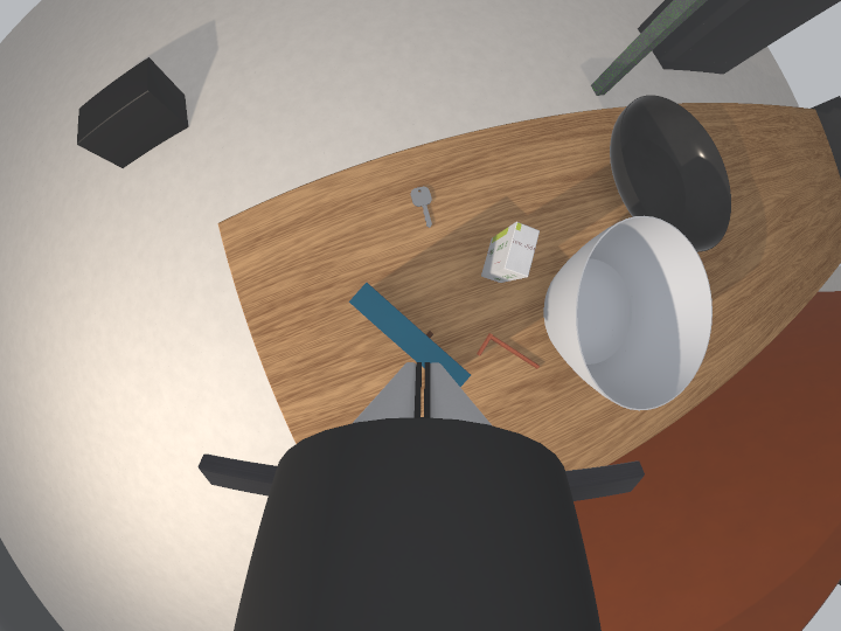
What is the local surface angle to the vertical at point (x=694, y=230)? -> Around 45 deg
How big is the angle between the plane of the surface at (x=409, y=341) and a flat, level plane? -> Around 0 deg
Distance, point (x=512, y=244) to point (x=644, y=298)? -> Around 25 centimeters
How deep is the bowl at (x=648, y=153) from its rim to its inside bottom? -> Around 7 centimeters
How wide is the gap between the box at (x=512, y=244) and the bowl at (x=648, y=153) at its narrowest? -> Around 17 centimeters
